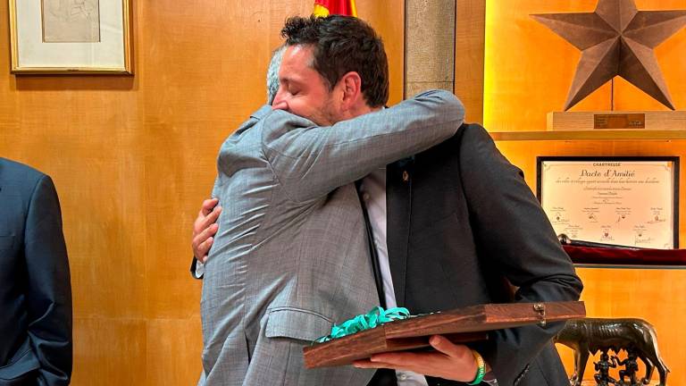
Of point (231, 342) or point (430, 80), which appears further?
point (430, 80)

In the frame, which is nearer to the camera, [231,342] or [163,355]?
[231,342]

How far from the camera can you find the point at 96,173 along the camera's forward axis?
9.00 ft

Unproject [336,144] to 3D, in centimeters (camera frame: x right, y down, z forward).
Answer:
(-1, -8, 118)

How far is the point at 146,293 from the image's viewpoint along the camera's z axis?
9.02 ft

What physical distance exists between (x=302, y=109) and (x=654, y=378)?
5.98ft

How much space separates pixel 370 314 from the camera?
1097mm

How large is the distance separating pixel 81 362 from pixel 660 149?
240cm

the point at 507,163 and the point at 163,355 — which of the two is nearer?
the point at 507,163

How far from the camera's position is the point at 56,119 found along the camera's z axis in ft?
9.01

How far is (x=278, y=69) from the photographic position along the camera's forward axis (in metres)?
1.55

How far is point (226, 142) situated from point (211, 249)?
0.22 m

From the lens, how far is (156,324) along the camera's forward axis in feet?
9.05

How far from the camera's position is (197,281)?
8.91 feet

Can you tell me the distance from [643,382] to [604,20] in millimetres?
1232

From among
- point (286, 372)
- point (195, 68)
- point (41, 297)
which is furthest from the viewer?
point (195, 68)

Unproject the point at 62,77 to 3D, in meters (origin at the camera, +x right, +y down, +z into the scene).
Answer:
(-1.12, -0.46, 2.73)

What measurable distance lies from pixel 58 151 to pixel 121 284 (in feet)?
1.95

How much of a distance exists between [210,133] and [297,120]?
4.91ft

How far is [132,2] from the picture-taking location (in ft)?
8.80

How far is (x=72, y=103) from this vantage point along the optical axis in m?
2.74

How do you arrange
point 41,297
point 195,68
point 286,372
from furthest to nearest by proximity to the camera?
1. point 195,68
2. point 41,297
3. point 286,372

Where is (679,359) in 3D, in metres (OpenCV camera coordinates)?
(1.21, 0.60, 2.46)
